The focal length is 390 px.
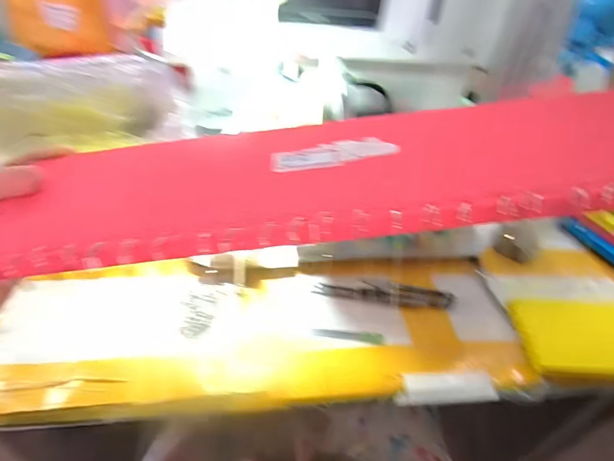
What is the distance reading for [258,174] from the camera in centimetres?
19.0

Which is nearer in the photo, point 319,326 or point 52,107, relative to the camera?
point 319,326

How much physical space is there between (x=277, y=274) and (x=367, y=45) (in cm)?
27.5

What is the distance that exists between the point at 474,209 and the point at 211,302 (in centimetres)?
30.5

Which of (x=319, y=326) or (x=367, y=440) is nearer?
(x=319, y=326)

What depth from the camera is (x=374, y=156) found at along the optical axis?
0.635 feet

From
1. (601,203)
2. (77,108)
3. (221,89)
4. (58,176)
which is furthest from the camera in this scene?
(77,108)

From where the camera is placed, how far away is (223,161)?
0.199m

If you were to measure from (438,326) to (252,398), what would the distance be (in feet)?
0.642

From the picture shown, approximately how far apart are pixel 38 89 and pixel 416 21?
18.36 inches

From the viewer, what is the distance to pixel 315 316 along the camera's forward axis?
0.404 meters

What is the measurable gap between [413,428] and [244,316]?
12.84 inches

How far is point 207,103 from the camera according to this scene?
491 mm

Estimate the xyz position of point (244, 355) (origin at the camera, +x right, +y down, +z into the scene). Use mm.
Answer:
(-58, 116, 373)

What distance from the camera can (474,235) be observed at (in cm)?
48.1

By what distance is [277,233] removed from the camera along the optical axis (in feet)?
0.535

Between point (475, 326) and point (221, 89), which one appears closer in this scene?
point (475, 326)

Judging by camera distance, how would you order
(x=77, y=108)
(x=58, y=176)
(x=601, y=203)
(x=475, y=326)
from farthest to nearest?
(x=77, y=108) → (x=475, y=326) → (x=58, y=176) → (x=601, y=203)

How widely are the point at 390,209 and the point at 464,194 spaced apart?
33 mm

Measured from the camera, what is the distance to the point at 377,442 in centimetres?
54.4

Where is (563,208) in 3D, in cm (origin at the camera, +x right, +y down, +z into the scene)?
(11.0, -1.0, 16.3)

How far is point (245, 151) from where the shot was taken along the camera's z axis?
0.661ft

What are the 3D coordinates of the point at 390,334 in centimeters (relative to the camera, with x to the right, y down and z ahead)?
(8.3, 10.2, 38.9)
